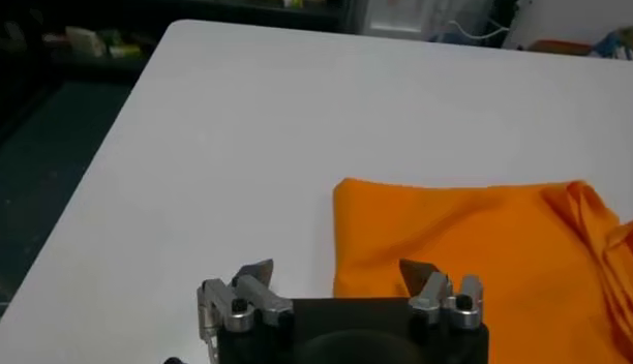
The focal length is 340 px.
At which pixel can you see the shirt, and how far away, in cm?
[477,251], 28.6 cm

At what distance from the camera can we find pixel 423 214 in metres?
0.30

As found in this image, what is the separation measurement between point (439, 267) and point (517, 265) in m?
0.07

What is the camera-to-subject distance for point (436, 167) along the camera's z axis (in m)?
0.36

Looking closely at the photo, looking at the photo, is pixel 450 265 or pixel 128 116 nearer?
pixel 450 265

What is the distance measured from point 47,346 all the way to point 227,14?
1.76m

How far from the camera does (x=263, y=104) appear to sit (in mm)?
410

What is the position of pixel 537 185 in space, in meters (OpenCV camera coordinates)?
(0.226, 0.004, 0.339)

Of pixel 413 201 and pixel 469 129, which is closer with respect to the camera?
pixel 413 201

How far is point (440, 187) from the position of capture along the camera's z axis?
1.114ft

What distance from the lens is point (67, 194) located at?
128.4 centimetres

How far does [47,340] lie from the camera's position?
8.24 inches

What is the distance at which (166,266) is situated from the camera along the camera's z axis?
252 millimetres

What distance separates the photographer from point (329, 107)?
42.1 cm

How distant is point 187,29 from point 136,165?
307 millimetres

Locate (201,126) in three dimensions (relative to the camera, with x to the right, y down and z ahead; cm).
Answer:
(-12.4, -5.9, 36.9)

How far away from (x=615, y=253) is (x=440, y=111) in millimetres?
242

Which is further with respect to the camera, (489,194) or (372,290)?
(489,194)
